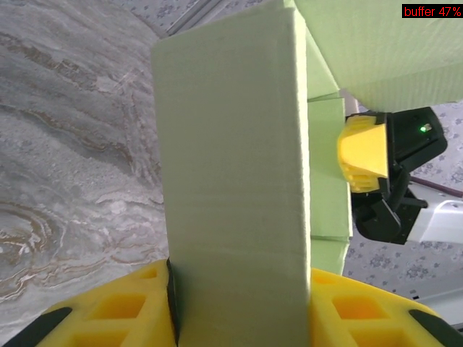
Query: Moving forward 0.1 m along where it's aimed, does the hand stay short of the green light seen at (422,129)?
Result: Yes
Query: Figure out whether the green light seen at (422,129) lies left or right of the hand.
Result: Right
